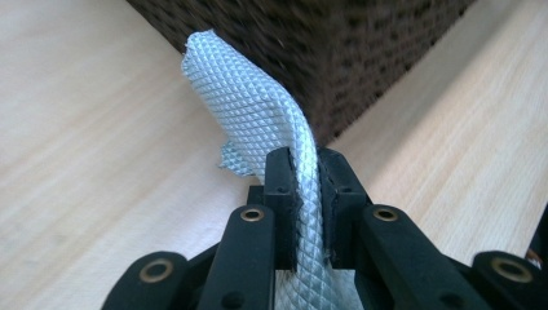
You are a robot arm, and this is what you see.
Give the depth of the spot at pixel (323, 216) relative to the camera. [centimeters] Answer in a sentence. -> It's 8.5 cm away.
Under 14 cm from the camera, the spot at pixel (468, 75)? Write 1 for yes and 0 for no. -> 0
what is distance between the spot at pixel (468, 75) and the spot at pixel (65, 288)
[centimeters] Tell me briefly. -> Best guess: 29.6 cm.
